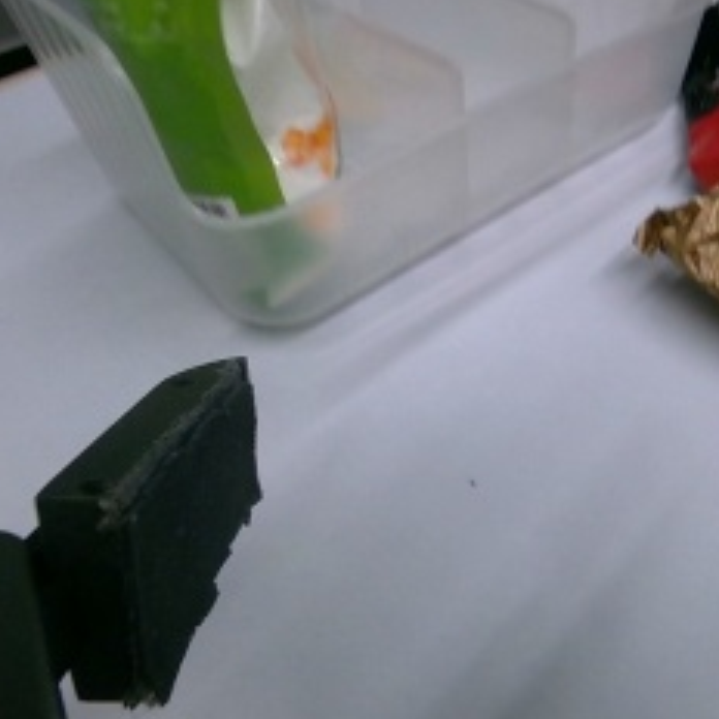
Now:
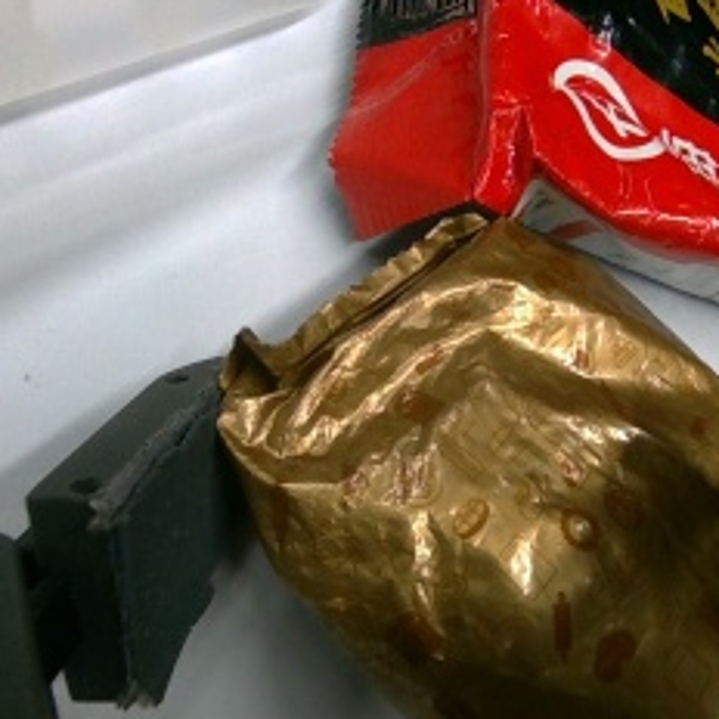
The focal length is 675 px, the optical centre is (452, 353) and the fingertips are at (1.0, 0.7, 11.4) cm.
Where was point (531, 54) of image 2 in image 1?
out of view
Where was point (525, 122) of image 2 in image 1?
out of view
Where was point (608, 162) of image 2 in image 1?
out of view
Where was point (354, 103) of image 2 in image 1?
[693, 144]
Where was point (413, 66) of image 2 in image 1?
out of view
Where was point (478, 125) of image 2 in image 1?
out of view
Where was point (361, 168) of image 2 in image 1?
[703, 165]
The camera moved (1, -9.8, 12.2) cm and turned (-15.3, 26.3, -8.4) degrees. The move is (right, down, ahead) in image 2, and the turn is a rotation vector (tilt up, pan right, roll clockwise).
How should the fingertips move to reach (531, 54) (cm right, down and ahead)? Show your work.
Match in image 1: out of view, so can't triangulate
Estimated depth ≈ 12.7 cm
Right of the camera = (x - centre x) · depth / focal length = (531 - 452) · 12.7 / 675 = 1.5 cm
Down from the camera = (y - centre y) · depth / focal length = (54 - 353) · 12.7 / 675 = -5.6 cm
From the fingertips = (right, down, depth) - fingertips = (1.5, -5.6, 12.7) - (1.0, 0.7, 11.4) = (0.5, -6.3, 1.3) cm
Between the fingers? no
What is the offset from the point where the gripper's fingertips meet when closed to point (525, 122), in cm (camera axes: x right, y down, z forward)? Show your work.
Match in image 1: out of view, so can't triangulate
Estimated depth ≈ 11.8 cm
Right of the camera = (x - centre x) · depth / focal length = (525 - 452) · 11.8 / 675 = 1.3 cm
Down from the camera = (y - centre y) · depth / focal length = (122 - 353) · 11.8 / 675 = -4.0 cm
From the fingertips = (right, down, depth) - fingertips = (1.3, -4.0, 11.8) - (1.0, 0.7, 11.4) = (0.3, -4.7, 0.4) cm
Between the fingers? no
